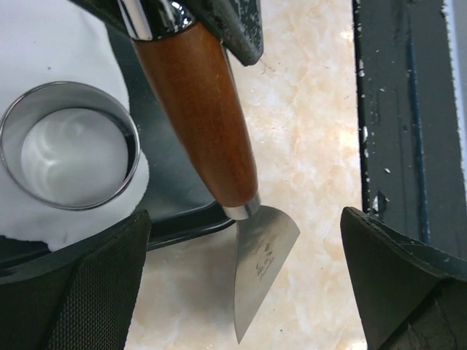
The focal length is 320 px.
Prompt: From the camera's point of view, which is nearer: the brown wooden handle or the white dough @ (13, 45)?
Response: The brown wooden handle

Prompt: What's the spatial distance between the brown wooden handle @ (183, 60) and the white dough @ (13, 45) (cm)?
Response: 17.4 cm

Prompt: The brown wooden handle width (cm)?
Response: 2.2 cm

